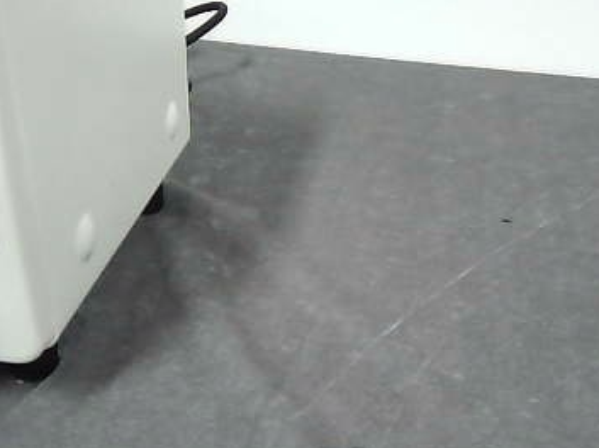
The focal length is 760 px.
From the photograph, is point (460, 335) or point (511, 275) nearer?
point (460, 335)

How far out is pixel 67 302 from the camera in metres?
0.286

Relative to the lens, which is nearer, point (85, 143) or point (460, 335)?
point (85, 143)

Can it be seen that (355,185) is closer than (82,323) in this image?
No

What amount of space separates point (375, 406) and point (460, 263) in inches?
4.85

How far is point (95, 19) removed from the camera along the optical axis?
291 mm

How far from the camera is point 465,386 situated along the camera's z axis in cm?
31.2

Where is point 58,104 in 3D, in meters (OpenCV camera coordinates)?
(-0.080, -0.039, 0.265)

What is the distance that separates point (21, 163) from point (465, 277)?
22.6 cm

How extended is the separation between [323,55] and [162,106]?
0.340 m

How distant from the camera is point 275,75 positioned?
0.639 meters

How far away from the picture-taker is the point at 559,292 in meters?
0.378

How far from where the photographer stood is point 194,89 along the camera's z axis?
600mm

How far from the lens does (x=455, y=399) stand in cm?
30.4

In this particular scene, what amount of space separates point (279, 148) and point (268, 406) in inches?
9.86

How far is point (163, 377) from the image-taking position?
12.17 inches

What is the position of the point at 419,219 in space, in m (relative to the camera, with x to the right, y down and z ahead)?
(0.069, -0.002, 0.438)

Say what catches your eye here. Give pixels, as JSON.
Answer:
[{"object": "black power cord", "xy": [221, 11]}]
